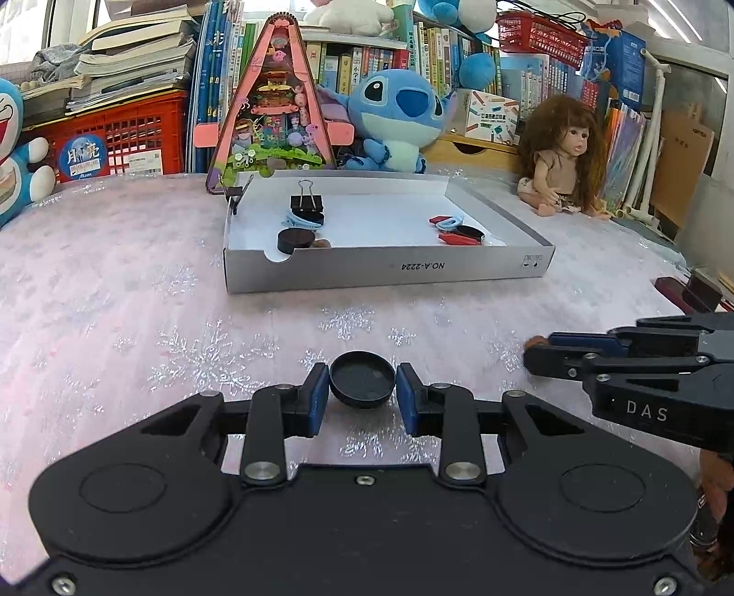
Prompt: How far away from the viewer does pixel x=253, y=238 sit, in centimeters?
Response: Roughly 30.2 cm.

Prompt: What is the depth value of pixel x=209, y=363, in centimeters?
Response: Roughly 17.7 cm.

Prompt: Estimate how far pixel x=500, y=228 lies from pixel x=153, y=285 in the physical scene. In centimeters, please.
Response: Roughly 36.6 cm.

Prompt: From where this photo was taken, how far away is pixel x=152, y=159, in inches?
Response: Roughly 17.2 in.

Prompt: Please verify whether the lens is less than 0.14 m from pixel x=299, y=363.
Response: Nope.

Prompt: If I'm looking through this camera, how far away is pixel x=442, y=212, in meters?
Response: Roughly 0.432 m.

